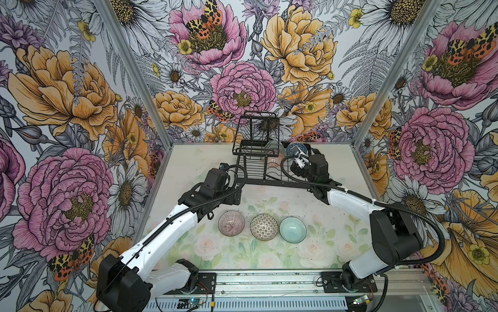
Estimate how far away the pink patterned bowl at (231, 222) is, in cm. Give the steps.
Real size ~ 11.3 cm
Opposite edges: (222, 232), (240, 213)
Size in pixels = sqrt((240 - 222)**2 + (232 - 213)**2) = 26 px
Focal length ~ 200 px
Distance = focal length * real size / size in pixels = 200 * 11.3 / 26 = 86.9 cm
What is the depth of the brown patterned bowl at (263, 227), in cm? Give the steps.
Real size ~ 12.2 cm
Opposite edges: (249, 227), (277, 227)
Size in pixels = 277 - 249 = 28 px
Distance = focal length * real size / size in pixels = 200 * 12.2 / 28 = 87.1 cm
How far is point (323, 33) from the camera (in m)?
0.817
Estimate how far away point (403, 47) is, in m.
0.842
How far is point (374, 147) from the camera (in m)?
1.108
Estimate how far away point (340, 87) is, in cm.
100.2
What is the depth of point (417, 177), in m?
0.818
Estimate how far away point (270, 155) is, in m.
0.854
